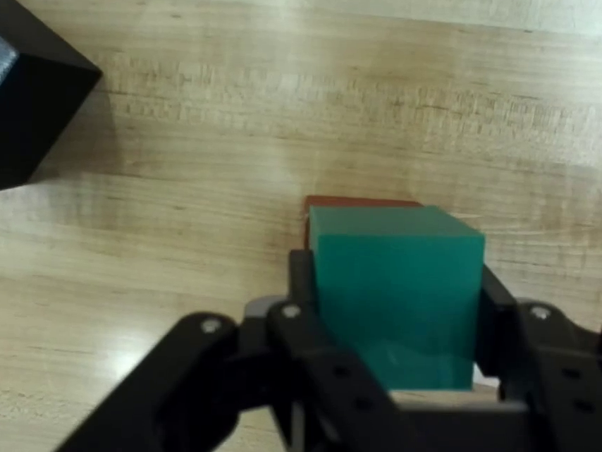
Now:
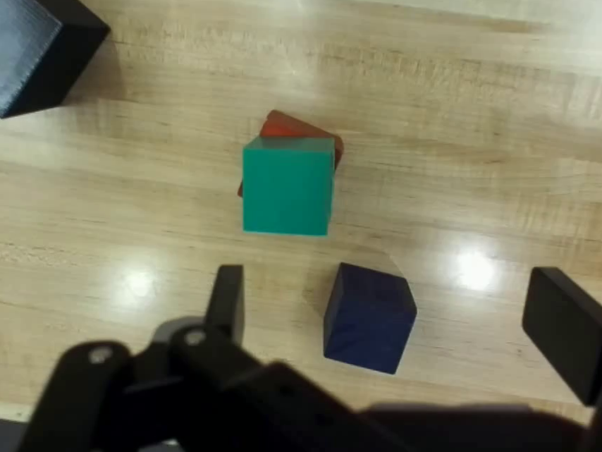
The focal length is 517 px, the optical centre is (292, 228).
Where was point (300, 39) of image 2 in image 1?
[383, 81]
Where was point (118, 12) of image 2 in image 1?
[115, 49]
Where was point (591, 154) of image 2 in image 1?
out of view
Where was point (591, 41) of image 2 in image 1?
out of view
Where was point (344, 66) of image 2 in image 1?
[449, 120]
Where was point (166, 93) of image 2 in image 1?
[183, 163]
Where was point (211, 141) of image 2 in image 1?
[247, 232]
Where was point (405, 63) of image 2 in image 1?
[542, 113]
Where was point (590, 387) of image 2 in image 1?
on the gripper
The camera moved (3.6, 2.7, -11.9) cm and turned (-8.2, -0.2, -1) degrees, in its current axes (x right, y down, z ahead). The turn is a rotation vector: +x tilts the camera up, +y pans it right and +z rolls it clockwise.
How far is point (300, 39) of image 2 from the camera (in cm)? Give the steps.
In image 1: (383, 81)
Lens distortion: small
With the camera's turn undone = (383, 81) rotated by (8.2, 0.2, 1) degrees = (393, -1)
Parallax in x = 393 - 300 = 93 px
Pixels from centre = 393 - 292 = 101 px
Depth = (focal length * move right - pixels from centre * move ahead) / parallax = (517 * 3.6 - 101 * (-11.9)) / 93 = (1861.2 - (-1201.9)) / 93 = 3063.1 / 93 = 32.9 cm
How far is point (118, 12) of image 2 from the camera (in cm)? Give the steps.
In image 1: (115, 49)
Lens distortion: small
With the camera's turn undone = (115, 49) rotated by (8.2, 0.2, 1) degrees = (110, -42)
Parallax in y = -42 - 12 = -54 px
Pixels from centre = -42 - 228 = -270 px
Depth = (focal length * move down - pixels from centre * move ahead) / parallax = (517 * 2.7 - (-270) * (-11.9)) / (-54) = (1395.9 - 3213) / (-54) = -1817.1 / (-54) = 33.6 cm
